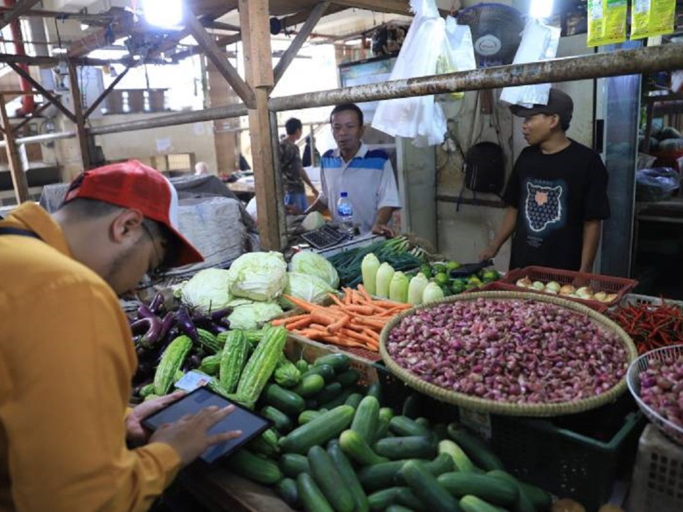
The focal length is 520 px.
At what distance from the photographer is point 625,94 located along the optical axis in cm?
492

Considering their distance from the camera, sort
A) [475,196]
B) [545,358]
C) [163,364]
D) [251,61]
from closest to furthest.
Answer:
[545,358]
[163,364]
[251,61]
[475,196]

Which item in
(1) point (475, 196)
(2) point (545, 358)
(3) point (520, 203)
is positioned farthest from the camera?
(1) point (475, 196)

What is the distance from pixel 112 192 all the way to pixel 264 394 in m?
1.16

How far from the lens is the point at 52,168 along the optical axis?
11.8m

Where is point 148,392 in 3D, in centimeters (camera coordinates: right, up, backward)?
(-92, -65, -247)

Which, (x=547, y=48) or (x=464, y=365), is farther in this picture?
(x=547, y=48)

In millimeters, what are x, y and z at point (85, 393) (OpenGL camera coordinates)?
(-576, -310, -1161)

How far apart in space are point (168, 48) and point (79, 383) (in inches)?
223

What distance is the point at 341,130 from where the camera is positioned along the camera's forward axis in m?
5.03

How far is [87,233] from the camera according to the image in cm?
142

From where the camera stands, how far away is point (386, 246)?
3.90m

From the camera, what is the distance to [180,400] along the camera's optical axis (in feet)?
6.63

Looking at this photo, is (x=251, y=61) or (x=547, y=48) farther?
(x=547, y=48)

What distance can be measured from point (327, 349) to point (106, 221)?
1355mm

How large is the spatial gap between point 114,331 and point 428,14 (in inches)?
134

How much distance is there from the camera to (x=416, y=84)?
8.50 ft

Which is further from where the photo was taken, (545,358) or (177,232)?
(545,358)

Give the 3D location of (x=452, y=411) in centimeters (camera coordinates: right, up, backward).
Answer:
(44, -62, -206)

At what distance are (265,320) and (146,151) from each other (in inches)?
433

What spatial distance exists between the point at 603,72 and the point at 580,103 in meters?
3.78

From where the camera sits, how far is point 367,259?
11.3ft

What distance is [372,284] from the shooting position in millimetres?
3422
